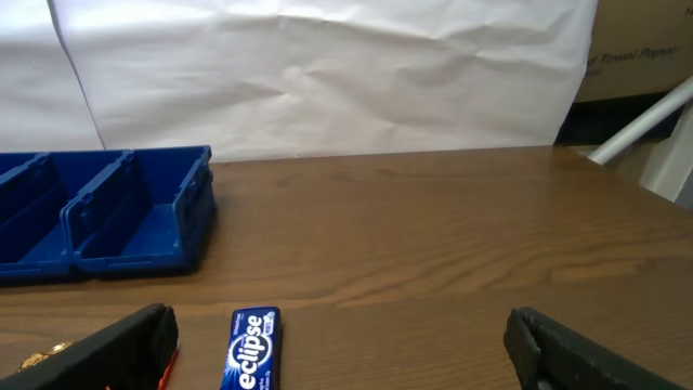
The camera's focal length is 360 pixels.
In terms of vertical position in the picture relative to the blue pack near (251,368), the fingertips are further up.
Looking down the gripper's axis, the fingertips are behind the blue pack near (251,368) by 9 cm.
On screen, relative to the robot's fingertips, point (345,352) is lower.
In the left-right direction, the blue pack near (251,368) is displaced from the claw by 7 cm to the left.
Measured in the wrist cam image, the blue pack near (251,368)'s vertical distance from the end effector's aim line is 15 cm down.
